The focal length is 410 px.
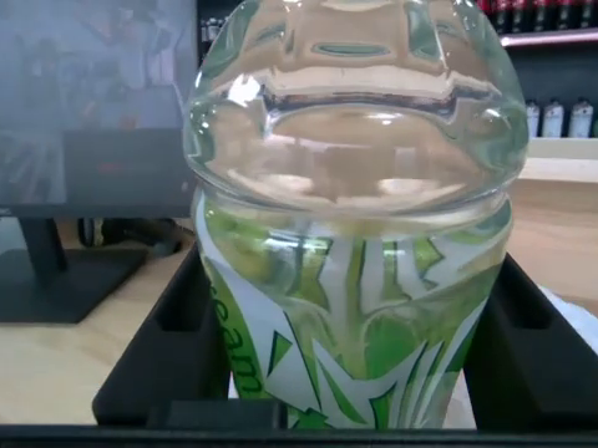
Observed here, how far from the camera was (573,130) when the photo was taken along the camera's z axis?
1.522 metres

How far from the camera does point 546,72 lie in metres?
1.638

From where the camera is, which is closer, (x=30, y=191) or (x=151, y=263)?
(x=30, y=191)

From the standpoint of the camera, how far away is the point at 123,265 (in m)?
0.551

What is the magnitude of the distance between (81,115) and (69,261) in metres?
0.221

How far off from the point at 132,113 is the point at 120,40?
8.2cm

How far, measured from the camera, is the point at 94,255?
587mm

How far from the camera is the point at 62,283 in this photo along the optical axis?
20.49 inches

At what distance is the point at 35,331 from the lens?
17.44 inches

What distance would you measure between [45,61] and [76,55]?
0.038 m

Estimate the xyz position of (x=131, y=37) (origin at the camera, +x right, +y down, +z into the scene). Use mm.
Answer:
(-185, -207, 451)

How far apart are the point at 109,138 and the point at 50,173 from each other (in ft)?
0.273

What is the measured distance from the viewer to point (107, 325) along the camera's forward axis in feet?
1.463

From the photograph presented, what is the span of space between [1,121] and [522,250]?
620 mm

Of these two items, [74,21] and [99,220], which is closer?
[74,21]

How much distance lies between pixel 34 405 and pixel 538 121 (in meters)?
1.819

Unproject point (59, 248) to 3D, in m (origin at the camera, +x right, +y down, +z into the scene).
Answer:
(-0.314, 0.032, 0.536)

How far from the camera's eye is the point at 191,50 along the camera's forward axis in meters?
0.442

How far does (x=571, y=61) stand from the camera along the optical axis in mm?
1589

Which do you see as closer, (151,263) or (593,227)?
(593,227)

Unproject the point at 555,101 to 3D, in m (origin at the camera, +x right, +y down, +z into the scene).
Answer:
(1.076, -0.516, 1.650)
